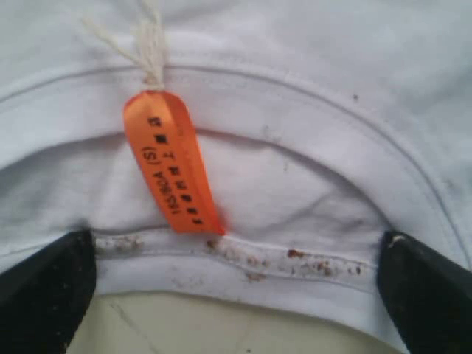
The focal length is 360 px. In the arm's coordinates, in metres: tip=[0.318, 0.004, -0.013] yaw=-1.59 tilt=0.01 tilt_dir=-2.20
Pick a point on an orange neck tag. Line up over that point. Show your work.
Orange neck tag: at (173, 161)
Where the gripper would land: (239, 253)
Error right in the image ≈ -0.018 m
Error up in the image ≈ 0.038 m
Image right, in the arm's axes = (cos(yaw), sin(yaw)) = (cos(-1.59), sin(-1.59)) = (-0.019, -1.000)
Image up, in the arm's axes = (-sin(yaw), cos(yaw)) = (1.000, -0.019)
Move = error right × image right + error up × image up = -0.018 × (-0.019, -1.000) + 0.038 × (1.000, -0.019) = (0.038, 0.017) m
New position = tip + move = (0.318, 0.004) + (0.038, 0.017) = (0.356, 0.021) m
Distance to move = √(0.038² + 0.017²) = 0.042 m
Lined up to begin with (within 0.02 m)? 0.042 ≥ 0.02, so no
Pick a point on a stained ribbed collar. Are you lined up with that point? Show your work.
Stained ribbed collar: at (243, 259)
Where the gripper would land: (239, 253)
Error right in the image ≈ 0.001 m
Error up in the image ≈ -0.002 m
Image right, in the arm's axes = (cos(yaw), sin(yaw)) = (cos(-1.59), sin(-1.59)) = (-0.019, -1.000)
Image up, in the arm's axes = (-sin(yaw), cos(yaw)) = (1.000, -0.019)
Move = error right × image right + error up × image up = 0.001 × (-0.019, -1.000) + (-0.002) × (1.000, -0.019) = (-0.002, -0.001) m
New position = tip + move = (0.318, 0.004) + (-0.002, -0.001) = (0.316, 0.003) m
Distance to move = √((-0.002)² + (-0.001)²) = 0.002 m
Lined up (within 0.02 m)? 0.002 < 0.02, so yes
